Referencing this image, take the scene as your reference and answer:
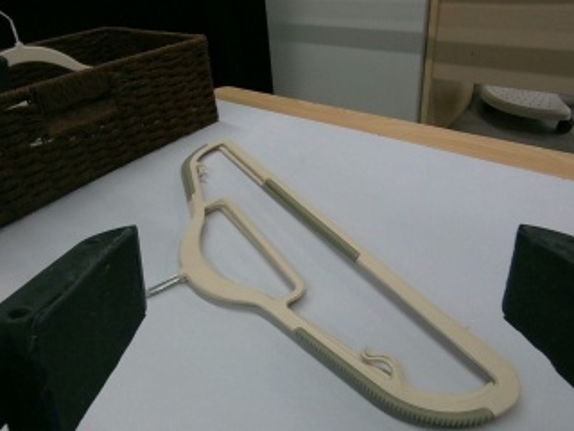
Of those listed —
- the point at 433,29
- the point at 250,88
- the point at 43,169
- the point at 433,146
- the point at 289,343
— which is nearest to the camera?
the point at 289,343

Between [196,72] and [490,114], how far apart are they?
1732 mm

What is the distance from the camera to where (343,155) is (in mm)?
456

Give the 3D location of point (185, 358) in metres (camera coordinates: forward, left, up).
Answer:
(0.259, 0.067, -0.095)

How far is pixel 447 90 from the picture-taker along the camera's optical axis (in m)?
1.618

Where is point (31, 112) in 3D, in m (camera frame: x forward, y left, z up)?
(0.394, 0.260, 0.105)

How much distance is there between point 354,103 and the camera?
1.643m

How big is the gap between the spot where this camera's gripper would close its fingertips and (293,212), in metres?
0.264

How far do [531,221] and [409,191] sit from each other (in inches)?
4.22

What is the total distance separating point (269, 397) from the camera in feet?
0.759

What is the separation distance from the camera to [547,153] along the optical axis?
0.449 m

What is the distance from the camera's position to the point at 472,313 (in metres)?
0.263

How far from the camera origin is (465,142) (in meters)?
0.490

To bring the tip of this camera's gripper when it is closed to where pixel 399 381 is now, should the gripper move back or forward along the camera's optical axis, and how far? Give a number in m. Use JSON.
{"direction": "forward", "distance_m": 0.116}

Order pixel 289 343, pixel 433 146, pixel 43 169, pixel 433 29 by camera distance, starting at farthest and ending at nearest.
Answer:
pixel 433 29 → pixel 433 146 → pixel 43 169 → pixel 289 343

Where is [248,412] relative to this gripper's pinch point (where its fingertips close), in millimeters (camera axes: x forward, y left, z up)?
(114, 32, -108)

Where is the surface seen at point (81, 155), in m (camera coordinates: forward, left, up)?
(0.445, 0.235, 0.069)

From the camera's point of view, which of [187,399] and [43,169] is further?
[43,169]

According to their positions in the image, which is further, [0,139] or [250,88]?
[250,88]

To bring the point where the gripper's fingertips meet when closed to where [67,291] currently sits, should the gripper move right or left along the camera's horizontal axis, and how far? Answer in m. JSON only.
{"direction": "left", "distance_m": 0.046}

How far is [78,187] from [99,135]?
0.066 m

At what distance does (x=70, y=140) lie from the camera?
0.430 metres

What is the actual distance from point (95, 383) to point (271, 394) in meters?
0.181

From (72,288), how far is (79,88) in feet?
1.406

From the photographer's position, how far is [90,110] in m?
0.439

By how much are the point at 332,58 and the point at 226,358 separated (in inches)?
60.27

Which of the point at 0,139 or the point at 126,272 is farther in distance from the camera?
the point at 0,139
